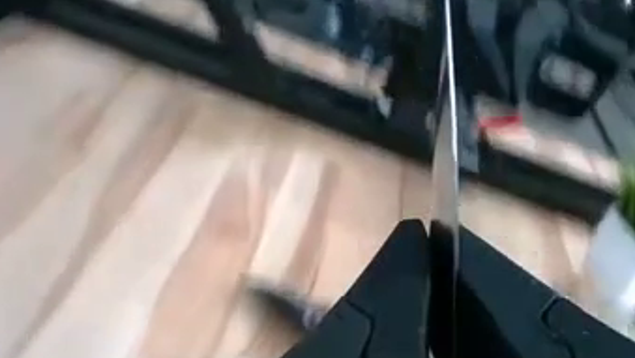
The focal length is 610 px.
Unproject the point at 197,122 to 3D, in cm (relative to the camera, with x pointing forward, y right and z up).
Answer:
(51.9, -9.8, 4.7)

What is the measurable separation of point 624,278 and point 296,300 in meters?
0.268

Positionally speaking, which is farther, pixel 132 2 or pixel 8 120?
pixel 132 2

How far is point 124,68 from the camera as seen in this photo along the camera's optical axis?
55.1 centimetres

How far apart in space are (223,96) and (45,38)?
157mm

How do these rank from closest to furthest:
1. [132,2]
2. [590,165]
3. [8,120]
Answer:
1. [8,120]
2. [132,2]
3. [590,165]

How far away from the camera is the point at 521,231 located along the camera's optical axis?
1.769 feet

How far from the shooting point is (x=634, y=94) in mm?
3961

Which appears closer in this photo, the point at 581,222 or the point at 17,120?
the point at 17,120

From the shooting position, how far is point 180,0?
2.275 feet

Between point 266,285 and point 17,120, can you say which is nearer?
point 266,285

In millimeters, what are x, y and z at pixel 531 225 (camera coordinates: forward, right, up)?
(551, 200, -44)

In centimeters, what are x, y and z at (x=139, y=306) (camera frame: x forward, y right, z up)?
(35.4, -9.7, -7.0)

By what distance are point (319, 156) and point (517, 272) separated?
455 mm

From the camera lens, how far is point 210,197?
44.7cm

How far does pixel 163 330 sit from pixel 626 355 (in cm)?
31.5

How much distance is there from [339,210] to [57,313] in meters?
0.217

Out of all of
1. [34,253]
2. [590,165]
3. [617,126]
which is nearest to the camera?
[34,253]

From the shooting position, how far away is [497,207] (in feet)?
1.836

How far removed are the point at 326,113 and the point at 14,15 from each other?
0.944 feet

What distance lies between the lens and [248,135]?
0.527 metres

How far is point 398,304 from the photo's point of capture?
7.3 centimetres

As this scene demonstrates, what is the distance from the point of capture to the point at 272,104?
0.572 metres
